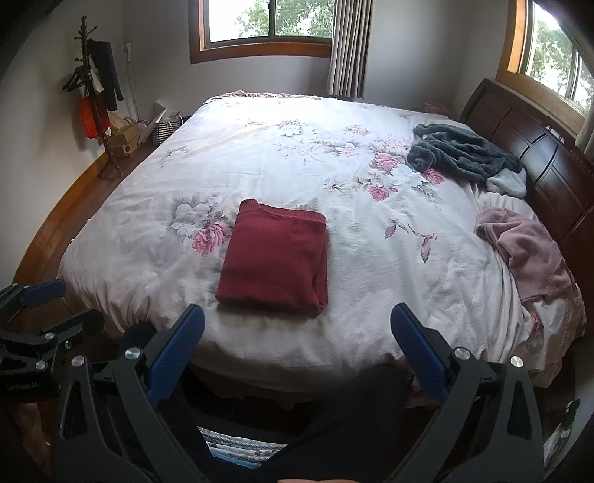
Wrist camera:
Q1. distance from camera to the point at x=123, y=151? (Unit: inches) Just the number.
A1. 71.1

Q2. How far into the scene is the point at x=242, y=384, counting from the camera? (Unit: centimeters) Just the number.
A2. 50.7

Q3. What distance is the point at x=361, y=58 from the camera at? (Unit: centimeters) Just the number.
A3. 139.4

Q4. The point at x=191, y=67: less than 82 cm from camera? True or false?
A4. false

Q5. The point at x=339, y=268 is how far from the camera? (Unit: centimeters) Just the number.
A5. 54.1

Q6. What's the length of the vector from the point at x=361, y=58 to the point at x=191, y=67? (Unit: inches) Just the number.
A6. 66.3

